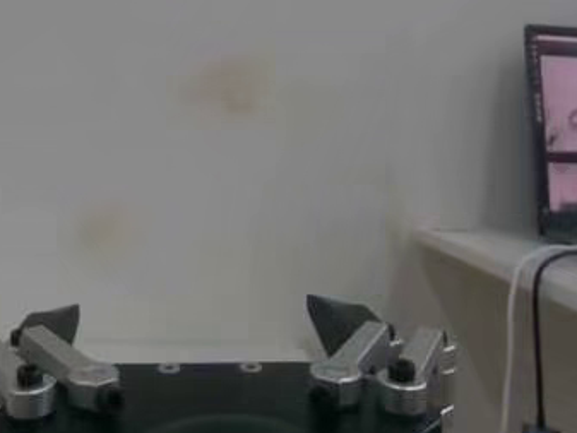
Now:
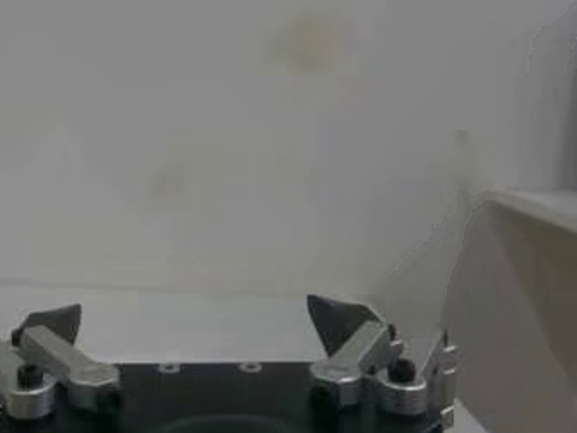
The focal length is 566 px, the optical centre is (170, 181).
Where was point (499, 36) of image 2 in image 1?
[418, 80]
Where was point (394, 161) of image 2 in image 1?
[322, 204]
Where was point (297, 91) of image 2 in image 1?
[223, 135]
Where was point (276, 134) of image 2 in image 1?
[204, 178]
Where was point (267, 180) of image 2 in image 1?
[196, 225]
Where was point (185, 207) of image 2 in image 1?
[112, 255]
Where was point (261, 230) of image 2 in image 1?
[191, 276]
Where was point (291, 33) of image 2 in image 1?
[216, 77]
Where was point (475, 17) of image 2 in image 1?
[395, 62]
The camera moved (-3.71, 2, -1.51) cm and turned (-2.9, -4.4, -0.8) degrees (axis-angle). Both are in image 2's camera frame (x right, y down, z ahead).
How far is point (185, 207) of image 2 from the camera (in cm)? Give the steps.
Same point in image 1: (112, 255)
Lens distortion: small
Corrected for the turn = (112, 255) rotated by (2.9, 4.4, 0.8) degrees = (155, 225)
Parallax in x = 155 - 185 = -30 px
Pixels from centre = 155 - 170 = -15 px
Depth = (focal length · move right - pixels from centre · move ahead) / parallax = (566 · (-3.71) - (-15) · (-1.51)) / (-30) = (-2099.86 - 22.65) / (-30) = -2122.51 / (-30) = 70.8 cm
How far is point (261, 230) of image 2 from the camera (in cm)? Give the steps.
Same point in image 1: (191, 276)
Lens distortion: small
Corrected for the turn = (191, 276) rotated by (2.9, 4.4, 0.8) degrees = (233, 248)
Parallax in x = 233 - 261 = -28 px
Pixels from centre = 233 - 170 = 63 px
Depth = (focal length · move right - pixels from centre · move ahead) / parallax = (566 · (-3.71) - 63 · (-1.51)) / (-28) = (-2099.86 - (-95.13)) / (-28) = -2004.73 / (-28) = 71.6 cm
